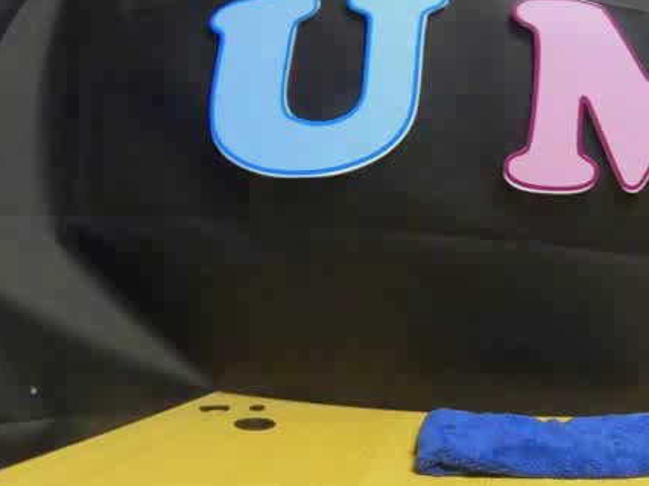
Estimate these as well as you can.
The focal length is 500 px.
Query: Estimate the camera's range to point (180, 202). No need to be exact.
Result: 27 in
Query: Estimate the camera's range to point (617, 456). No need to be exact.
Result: 15 in
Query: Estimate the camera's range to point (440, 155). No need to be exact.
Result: 23 in
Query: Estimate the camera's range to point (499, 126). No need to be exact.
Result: 22 in
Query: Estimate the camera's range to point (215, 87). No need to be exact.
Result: 26 in
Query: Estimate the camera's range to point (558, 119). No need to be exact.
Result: 21 in
